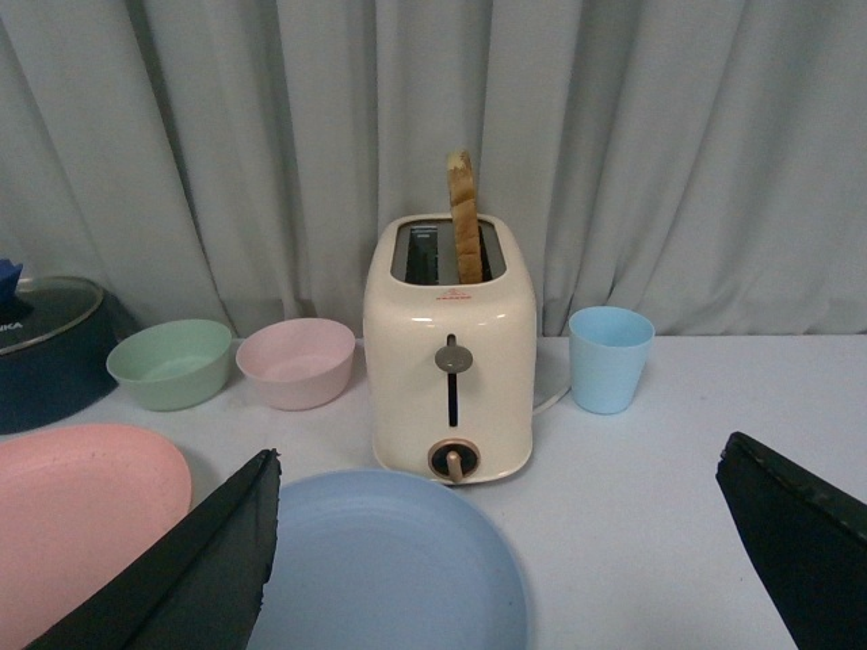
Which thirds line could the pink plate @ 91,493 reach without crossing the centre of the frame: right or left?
left
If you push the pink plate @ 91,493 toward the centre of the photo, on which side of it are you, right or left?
left
